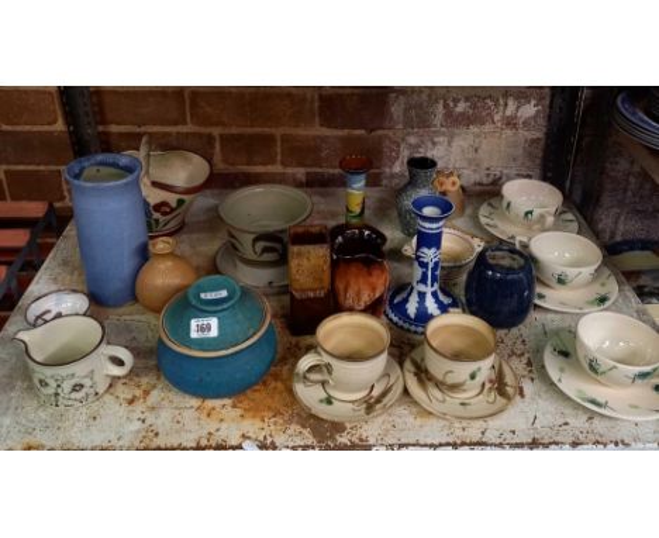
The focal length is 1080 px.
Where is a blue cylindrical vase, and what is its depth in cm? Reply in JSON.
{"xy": [109, 224], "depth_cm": 144.4}
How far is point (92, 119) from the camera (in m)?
1.74
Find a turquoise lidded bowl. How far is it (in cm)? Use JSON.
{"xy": [216, 338], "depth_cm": 133.7}
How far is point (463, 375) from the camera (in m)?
1.32
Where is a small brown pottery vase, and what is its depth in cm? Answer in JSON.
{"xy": [309, 278], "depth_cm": 141.5}
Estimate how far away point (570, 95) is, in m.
1.73
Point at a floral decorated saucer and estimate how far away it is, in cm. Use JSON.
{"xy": [455, 406], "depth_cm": 134.0}
